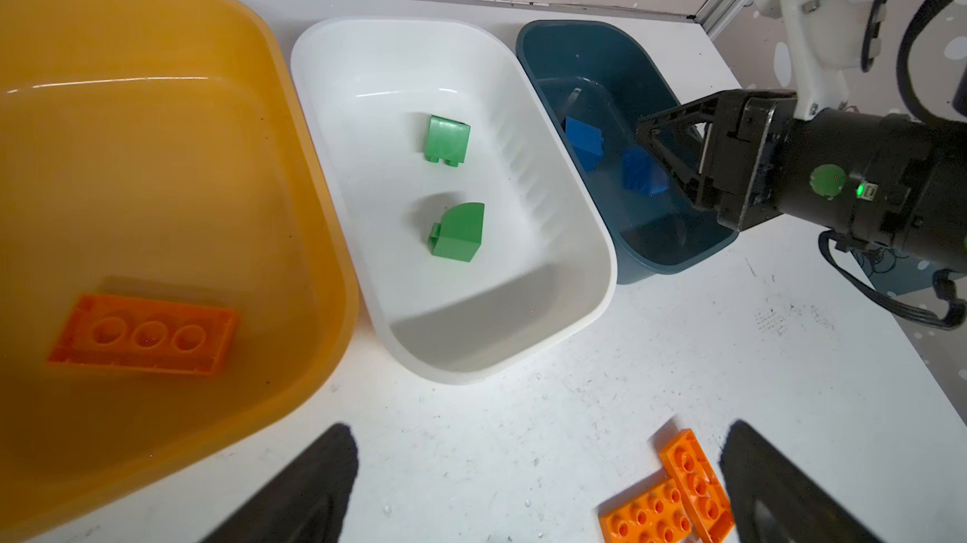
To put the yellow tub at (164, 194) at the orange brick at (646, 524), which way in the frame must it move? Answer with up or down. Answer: down
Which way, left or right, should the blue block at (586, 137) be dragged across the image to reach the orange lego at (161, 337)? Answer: left
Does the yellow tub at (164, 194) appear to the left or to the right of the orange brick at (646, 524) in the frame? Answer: left
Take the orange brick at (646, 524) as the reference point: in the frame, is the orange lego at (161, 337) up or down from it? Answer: up
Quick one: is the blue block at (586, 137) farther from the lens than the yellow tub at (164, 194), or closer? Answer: farther
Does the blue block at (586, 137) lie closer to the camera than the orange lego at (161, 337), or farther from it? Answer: farther
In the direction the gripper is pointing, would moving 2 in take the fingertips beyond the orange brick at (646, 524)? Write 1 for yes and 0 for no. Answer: 0
